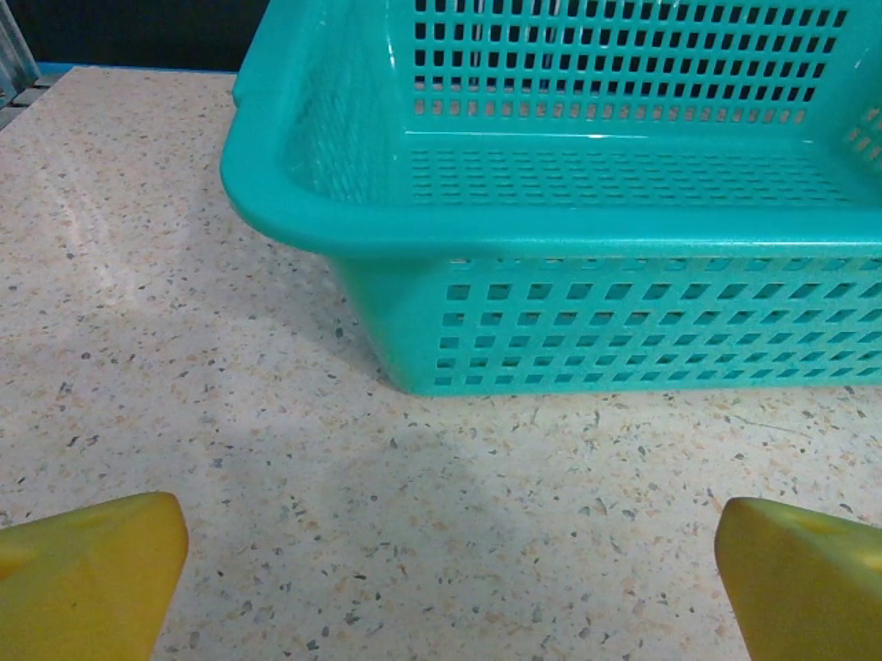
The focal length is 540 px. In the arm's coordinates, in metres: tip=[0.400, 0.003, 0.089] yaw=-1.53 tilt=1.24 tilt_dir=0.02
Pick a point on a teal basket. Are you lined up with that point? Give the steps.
Teal basket: pixel (558, 196)
Spot straight below the gripper: (429, 644)
Error right in the picture ≈ 0.063 m
Error up in the picture ≈ 0.219 m
Picture right, in the arm's axes = (cos(yaw), sin(yaw)) = (cos(-1.53), sin(-1.53)) = (0.041, -0.999)
Picture up, in the arm's axes = (-sin(yaw), cos(yaw)) = (0.999, 0.041)
Move = error right × picture right + error up × picture up = 0.063 × (0.041, -0.999) + 0.219 × (0.999, 0.041) = (0.221, -0.054) m
New position = tip + move = (0.400, 0.003) + (0.221, -0.054) = (0.621, -0.051) m
Length of the move = √(0.221² + (-0.054)²) = 0.228 m
Lined up (within 0.02 m)? 0.228 ≥ 0.02, so no
